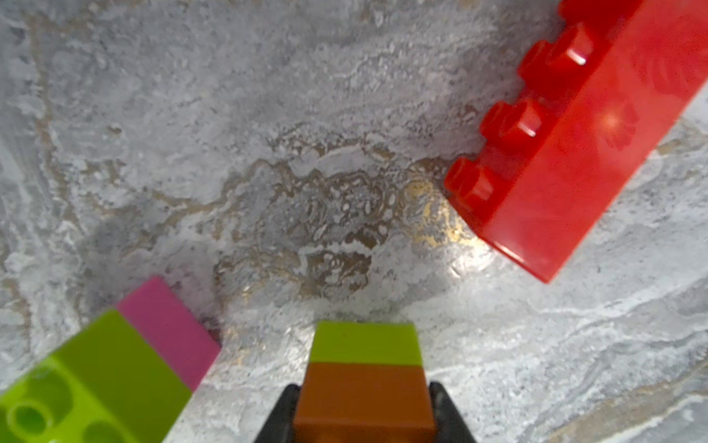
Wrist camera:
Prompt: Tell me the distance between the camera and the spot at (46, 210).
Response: 10.4 centimetres

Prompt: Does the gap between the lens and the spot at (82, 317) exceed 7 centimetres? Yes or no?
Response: Yes

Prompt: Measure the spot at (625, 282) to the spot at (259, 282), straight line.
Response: 11.0 centimetres

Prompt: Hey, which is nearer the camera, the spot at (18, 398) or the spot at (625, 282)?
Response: The spot at (18, 398)

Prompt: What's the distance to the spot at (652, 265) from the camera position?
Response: 10.1 centimetres

